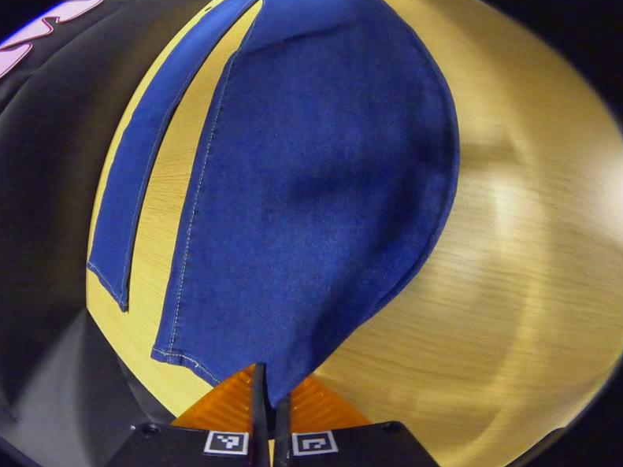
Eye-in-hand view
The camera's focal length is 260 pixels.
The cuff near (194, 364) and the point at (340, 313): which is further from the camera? The cuff near (194, 364).
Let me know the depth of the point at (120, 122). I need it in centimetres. 37.9 cm.
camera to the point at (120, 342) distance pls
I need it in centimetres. 25.4 cm.
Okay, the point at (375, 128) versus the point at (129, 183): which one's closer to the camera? The point at (375, 128).
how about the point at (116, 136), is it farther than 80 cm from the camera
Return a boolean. False
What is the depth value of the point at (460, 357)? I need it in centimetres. 9.0 cm.
